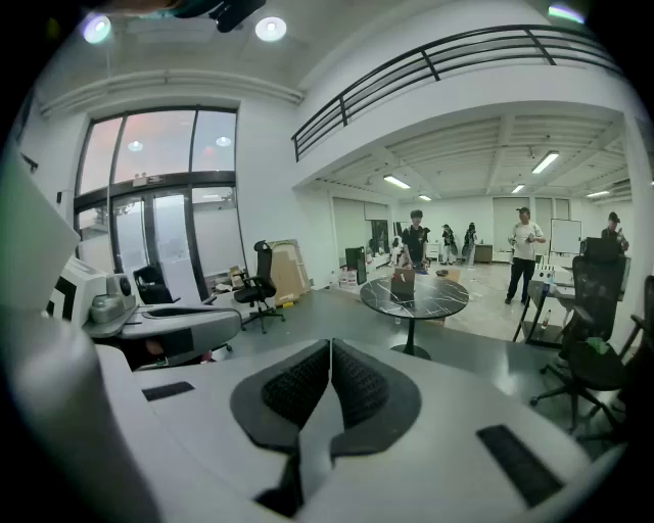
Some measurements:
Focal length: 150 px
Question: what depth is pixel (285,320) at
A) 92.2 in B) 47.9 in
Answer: A) 92.2 in

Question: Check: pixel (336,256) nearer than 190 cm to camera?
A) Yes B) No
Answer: B) No

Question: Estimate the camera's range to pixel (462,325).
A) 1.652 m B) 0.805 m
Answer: A) 1.652 m

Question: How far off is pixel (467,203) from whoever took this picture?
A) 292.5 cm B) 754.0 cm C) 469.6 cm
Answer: C) 469.6 cm

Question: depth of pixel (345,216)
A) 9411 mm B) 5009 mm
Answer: B) 5009 mm

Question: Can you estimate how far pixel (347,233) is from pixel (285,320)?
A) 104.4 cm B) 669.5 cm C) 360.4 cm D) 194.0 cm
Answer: C) 360.4 cm

